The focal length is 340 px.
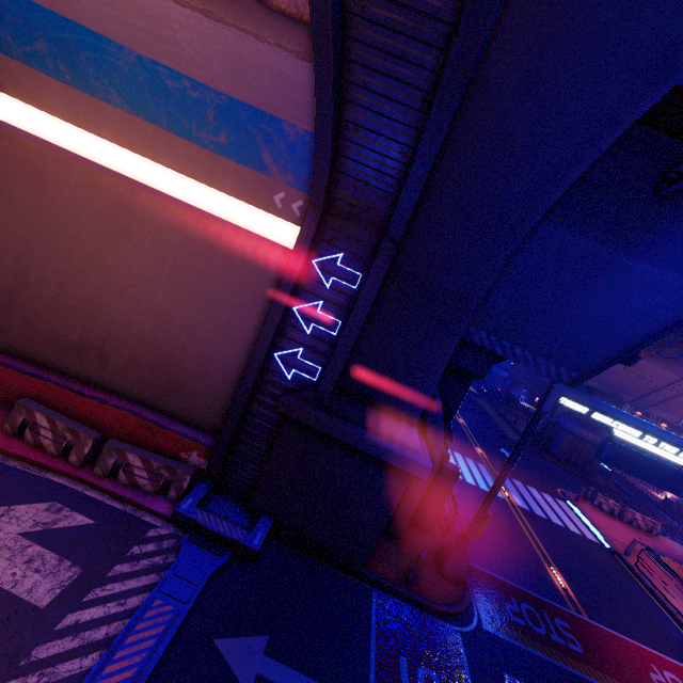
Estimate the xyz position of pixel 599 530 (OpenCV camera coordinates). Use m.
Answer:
(15.24, 11.20, 20.19)

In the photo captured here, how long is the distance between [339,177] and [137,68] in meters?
5.31

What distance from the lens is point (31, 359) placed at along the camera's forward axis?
1069cm

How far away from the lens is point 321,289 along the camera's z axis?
9422mm

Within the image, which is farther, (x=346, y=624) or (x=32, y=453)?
(x=32, y=453)

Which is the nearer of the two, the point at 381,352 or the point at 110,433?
the point at 381,352

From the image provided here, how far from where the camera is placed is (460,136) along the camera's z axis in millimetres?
6586

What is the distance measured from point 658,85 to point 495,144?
2.29 meters

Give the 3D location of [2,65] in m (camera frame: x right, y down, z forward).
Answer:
(-8.39, -6.83, 8.46)

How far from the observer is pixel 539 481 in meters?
24.6

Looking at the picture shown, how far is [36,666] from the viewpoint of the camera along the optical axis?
18.4 feet

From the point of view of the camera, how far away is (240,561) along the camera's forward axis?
888 cm

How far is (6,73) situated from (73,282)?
5234 millimetres

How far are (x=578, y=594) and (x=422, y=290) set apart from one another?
567 inches

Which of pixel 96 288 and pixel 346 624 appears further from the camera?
pixel 96 288

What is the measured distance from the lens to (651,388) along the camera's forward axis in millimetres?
28672

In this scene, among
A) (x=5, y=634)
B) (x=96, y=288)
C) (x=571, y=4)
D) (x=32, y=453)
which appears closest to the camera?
(x=571, y=4)

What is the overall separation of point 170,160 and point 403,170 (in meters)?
6.40

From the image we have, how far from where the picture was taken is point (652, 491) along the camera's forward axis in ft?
119

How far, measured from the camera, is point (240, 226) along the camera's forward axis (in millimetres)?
10234

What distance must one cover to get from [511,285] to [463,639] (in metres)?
10.0

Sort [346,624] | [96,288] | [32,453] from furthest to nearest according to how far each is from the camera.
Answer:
[96,288] > [32,453] > [346,624]

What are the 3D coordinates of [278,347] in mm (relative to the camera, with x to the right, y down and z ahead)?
(-1822, 168, 9797)
